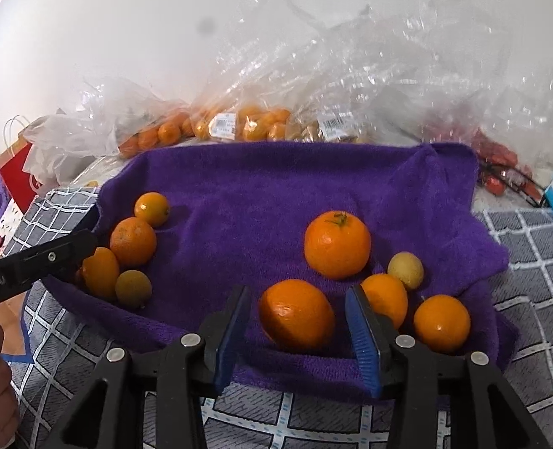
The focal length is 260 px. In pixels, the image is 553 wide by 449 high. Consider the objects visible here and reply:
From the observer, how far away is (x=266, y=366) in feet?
0.334

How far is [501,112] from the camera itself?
0.758 feet

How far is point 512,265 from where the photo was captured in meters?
0.141

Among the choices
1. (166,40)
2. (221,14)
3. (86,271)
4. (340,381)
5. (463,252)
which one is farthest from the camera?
(166,40)

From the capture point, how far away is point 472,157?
203mm

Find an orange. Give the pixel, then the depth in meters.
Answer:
(296, 314), 0.113 meters

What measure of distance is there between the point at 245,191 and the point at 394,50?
226mm

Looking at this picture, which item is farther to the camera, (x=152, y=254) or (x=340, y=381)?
(x=152, y=254)

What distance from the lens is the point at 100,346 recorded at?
0.142 meters

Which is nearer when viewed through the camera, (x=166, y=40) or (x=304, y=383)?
(x=304, y=383)

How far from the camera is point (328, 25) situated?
28.1 centimetres

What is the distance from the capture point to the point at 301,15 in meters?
0.242

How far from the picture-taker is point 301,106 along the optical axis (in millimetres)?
305

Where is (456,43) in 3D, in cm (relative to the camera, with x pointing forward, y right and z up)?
(16.8, 17.9, 18.8)

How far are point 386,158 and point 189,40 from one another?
0.393 meters

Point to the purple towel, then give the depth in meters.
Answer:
(251, 201), 0.240 meters

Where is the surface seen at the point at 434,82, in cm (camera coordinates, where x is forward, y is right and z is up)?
(19.3, 15.3, 14.3)

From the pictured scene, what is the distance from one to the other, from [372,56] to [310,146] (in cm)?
13.5
